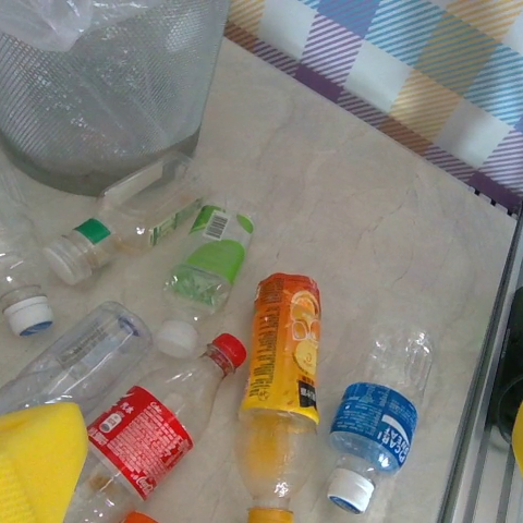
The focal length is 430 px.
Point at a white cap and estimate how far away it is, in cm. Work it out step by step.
Pixel: (351, 490)
Edge pixels: (330, 483), (370, 499)
Apparent size = sqrt((370 - 330)^2 + (499 - 483)^2) = 43 px
Physical size ≈ 3.1 cm
Depth = focal length * physical size / apparent size = 430 * 3.1 / 43 = 31.0 cm
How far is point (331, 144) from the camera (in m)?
0.604
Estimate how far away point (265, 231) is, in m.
0.480
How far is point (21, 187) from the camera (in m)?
0.421
